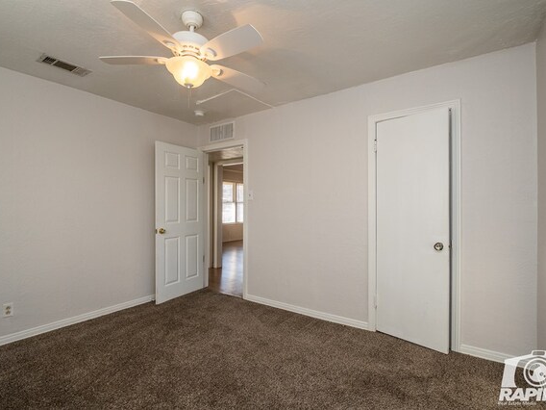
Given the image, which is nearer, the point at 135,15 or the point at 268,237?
the point at 135,15

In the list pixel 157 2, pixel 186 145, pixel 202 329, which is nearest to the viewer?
pixel 157 2

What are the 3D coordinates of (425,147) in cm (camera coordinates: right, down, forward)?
(138, -52, 247)

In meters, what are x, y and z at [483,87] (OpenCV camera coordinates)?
(1.76, -0.98, 2.28)

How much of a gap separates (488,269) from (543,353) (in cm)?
62

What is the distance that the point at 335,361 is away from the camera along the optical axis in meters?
2.22

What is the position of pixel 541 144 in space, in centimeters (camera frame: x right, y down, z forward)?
(195, -44, 199)

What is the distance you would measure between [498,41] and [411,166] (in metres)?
1.09

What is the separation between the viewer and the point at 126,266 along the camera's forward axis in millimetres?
3433

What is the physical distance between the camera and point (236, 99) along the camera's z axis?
3.21 m

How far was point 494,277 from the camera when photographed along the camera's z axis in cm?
224

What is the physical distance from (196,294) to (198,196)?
1.44 m

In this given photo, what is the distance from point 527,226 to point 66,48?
392cm

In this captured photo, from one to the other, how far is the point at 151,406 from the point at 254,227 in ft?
7.40

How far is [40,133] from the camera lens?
107 inches

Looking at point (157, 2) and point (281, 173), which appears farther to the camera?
point (281, 173)

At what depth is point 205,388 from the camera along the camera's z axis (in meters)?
1.88

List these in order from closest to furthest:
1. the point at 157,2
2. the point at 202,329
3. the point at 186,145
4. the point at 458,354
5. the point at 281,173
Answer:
the point at 157,2
the point at 458,354
the point at 202,329
the point at 281,173
the point at 186,145

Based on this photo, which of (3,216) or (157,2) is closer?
(157,2)

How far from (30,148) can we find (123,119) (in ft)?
3.39

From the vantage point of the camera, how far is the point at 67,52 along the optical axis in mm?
2237

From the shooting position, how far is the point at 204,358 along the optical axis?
2.25m

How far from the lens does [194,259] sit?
13.3 feet
